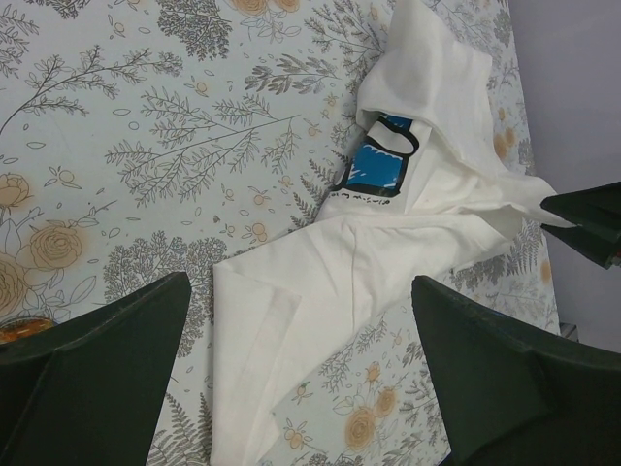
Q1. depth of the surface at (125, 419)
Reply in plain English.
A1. Looks like 9.8 cm.

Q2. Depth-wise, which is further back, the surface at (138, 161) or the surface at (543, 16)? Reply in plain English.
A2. The surface at (543, 16) sits farther back.

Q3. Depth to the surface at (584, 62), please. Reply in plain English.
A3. Its depth is about 57.6 cm.

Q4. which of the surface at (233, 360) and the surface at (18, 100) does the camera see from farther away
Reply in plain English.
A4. The surface at (233, 360), by depth.

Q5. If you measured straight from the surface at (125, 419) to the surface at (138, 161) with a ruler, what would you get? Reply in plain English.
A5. Close to 20.1 cm.

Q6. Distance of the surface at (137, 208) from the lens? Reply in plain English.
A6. Estimated at 25.8 cm.

